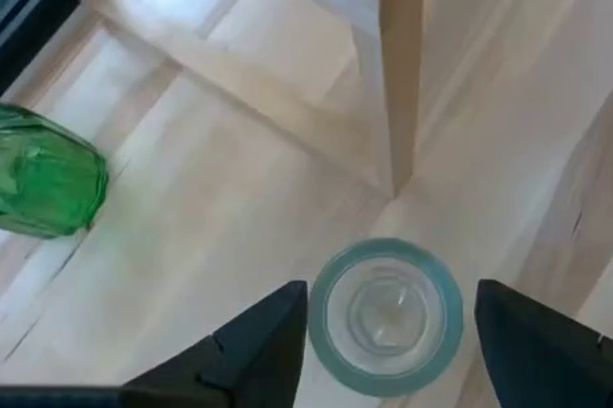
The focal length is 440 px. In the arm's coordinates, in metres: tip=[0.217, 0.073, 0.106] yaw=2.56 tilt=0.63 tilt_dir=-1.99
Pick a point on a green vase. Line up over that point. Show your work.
Green vase: at (18, 173)
Going straight down, the gripper lands at: (406, 324)
Offset right in the image ≈ -0.192 m
Offset up in the image ≈ 0.074 m
Image right, in the arm's axes = (cos(yaw), sin(yaw)) = (cos(2.56), sin(2.56)) = (-0.836, 0.549)
Image up, in the arm's axes = (-sin(yaw), cos(yaw)) = (-0.549, -0.836)
Move = offset right · image right + offset up · image up = -0.192 · (-0.836, 0.549) + 0.074 · (-0.549, -0.836) = (0.120, -0.167) m
Target = tip + move = (0.217, 0.073) + (0.120, -0.167) = (0.337, -0.094) m
Length of the move = √(0.120² + (-0.167)²) = 0.206 m
Lined up before the move (within 0.02 m)? 0.206 ≥ 0.02, so no
